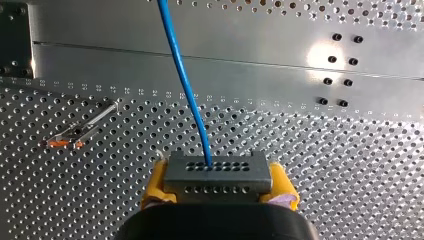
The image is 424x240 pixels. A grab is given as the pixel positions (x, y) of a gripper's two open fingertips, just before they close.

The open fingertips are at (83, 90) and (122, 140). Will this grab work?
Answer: No

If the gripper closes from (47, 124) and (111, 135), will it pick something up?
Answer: Yes

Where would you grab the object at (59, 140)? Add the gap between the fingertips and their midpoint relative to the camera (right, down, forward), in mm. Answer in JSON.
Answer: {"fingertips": [[67, 115], [93, 147]], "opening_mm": 45, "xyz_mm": [-153, 4, 348]}

